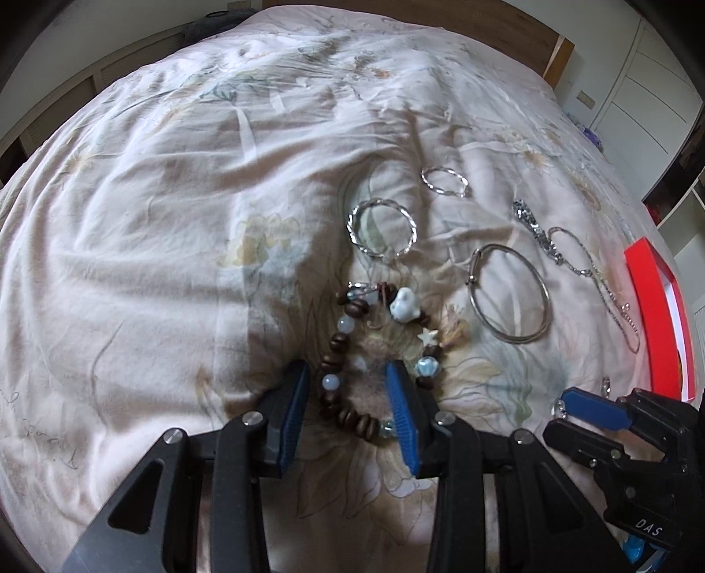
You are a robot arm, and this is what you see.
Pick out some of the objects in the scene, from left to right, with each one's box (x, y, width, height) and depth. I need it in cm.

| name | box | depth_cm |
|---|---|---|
| brown beaded bracelet | [319, 283, 123, 159] | 12.3 |
| silver ring | [346, 198, 72, 60] | 13.7 |
| silver ring | [466, 243, 86, 101] | 14.7 |

